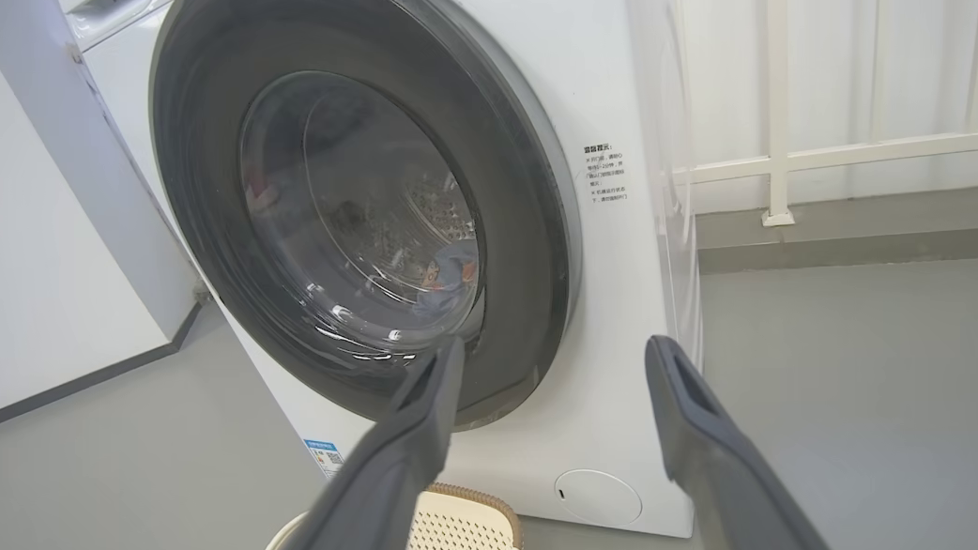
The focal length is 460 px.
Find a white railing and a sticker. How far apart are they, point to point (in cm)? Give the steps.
White railing: at (771, 168), depth ≈ 95.8 cm
Sticker: at (603, 160), depth ≈ 34.6 cm
Difference across the image ≈ 45.5 cm
Depth difference = 95.8 - 34.6 = 61.2 cm
Total distance = √(difference across the image² + depth difference²) = √(45.5² + 61.2²) = 76.3 cm
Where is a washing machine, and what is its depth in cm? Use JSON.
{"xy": [395, 102], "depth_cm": 36.6}
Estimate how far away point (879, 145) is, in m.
0.928
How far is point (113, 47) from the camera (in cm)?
43.7
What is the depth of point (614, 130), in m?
0.334
